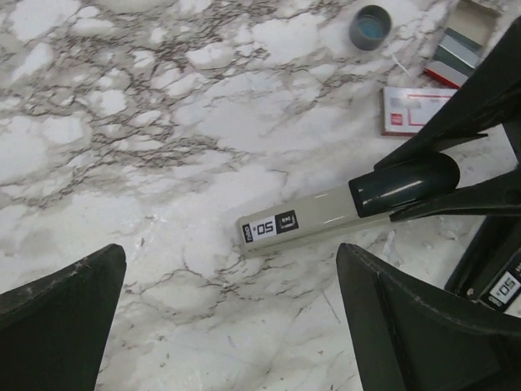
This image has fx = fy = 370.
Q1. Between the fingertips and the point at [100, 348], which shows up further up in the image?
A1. The fingertips.

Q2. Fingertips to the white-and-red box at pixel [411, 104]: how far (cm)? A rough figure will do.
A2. 23 cm.

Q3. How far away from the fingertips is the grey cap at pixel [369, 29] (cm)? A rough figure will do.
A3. 25 cm.

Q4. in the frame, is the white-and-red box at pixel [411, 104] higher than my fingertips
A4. Yes.

